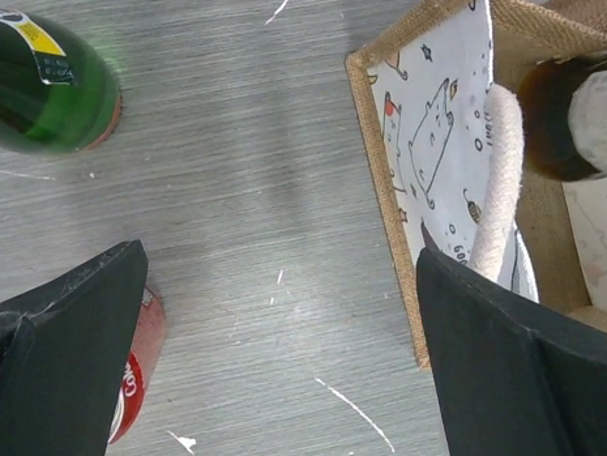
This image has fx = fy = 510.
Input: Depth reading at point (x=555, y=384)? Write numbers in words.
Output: Seventy-seven millimetres
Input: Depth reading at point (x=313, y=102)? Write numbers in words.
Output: Three hundred thirty-two millimetres
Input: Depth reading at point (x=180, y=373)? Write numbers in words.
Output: Three hundred forty-two millimetres
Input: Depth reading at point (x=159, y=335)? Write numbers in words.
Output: Three hundred seven millimetres
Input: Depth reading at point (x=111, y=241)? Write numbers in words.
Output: Three hundred twenty-six millimetres
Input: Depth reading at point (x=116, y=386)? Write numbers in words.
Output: One hundred twenty-nine millimetres
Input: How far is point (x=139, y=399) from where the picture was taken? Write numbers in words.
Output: Two hundred forty-one millimetres
